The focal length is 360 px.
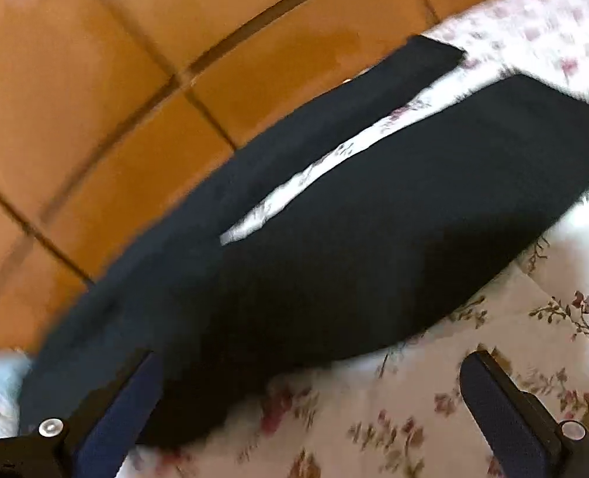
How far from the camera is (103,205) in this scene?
21.14 inches

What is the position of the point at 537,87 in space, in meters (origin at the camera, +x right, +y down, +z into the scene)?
(0.185, -0.118, 0.212)

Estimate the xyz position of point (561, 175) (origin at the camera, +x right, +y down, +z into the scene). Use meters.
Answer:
(0.146, -0.036, 0.155)

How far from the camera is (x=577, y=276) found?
0.123 m

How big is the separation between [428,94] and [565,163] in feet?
0.579

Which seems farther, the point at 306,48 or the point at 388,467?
the point at 306,48

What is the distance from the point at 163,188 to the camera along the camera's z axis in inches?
21.46

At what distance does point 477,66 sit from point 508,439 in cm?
33.8

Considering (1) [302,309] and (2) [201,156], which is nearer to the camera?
(1) [302,309]

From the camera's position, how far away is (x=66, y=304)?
2.019 ft

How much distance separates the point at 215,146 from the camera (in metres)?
0.528

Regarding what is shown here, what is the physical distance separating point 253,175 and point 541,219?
0.294 metres

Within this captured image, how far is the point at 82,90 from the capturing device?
1.438 feet

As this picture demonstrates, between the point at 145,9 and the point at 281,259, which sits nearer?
the point at 281,259

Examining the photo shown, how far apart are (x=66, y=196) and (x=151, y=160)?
6.63 inches

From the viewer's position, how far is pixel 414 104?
11.93 inches

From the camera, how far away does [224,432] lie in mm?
195
